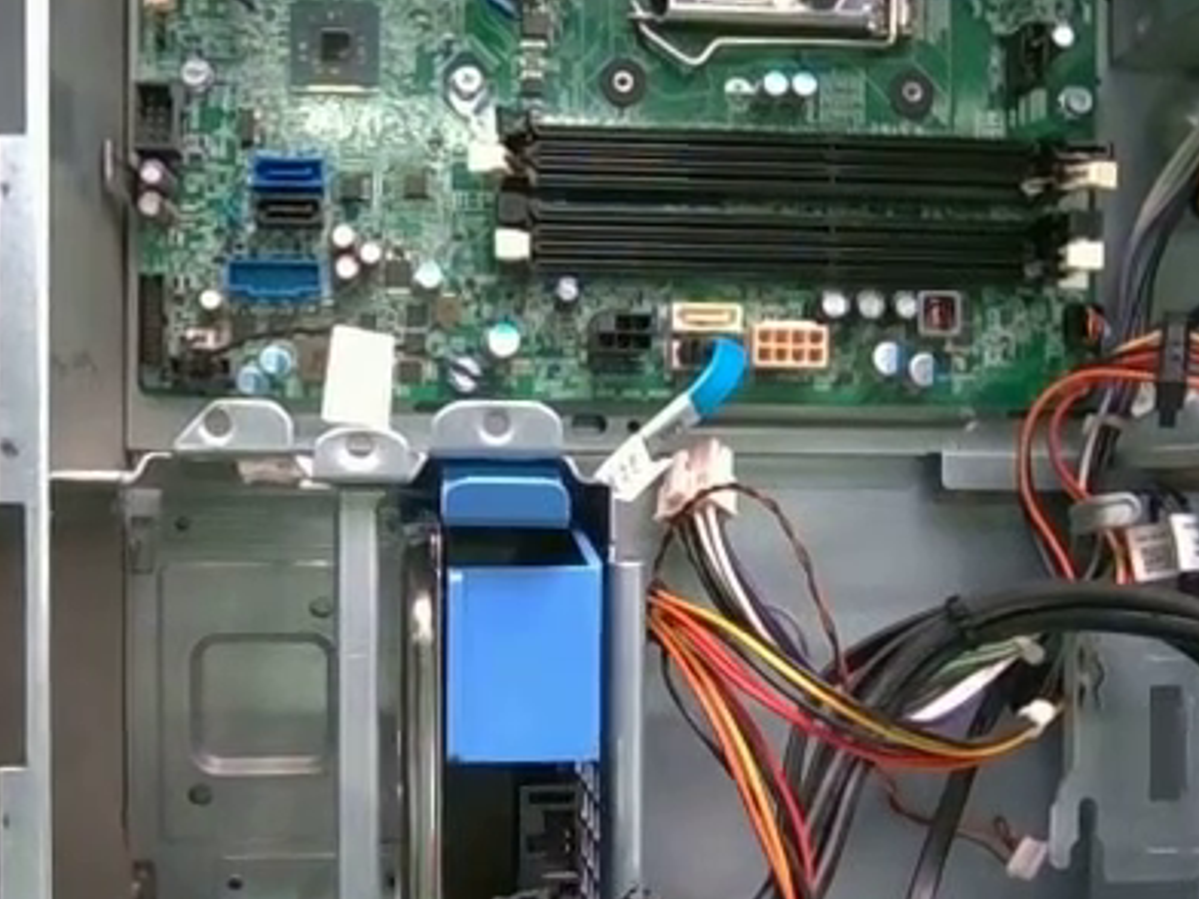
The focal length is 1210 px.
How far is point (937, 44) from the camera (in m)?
0.313
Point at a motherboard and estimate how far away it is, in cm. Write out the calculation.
Position in the image: (564, 71)
Opposite edges: (136, 81), (1096, 81)
Span in the image = 1096 − 136 = 960 px
Actual span ≈ 24.8 cm
Distance = focal length × actual span ÷ span in the image = 1210 × 24.8 ÷ 960 = 31.3 cm
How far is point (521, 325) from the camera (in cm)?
30.5
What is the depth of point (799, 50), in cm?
31.0
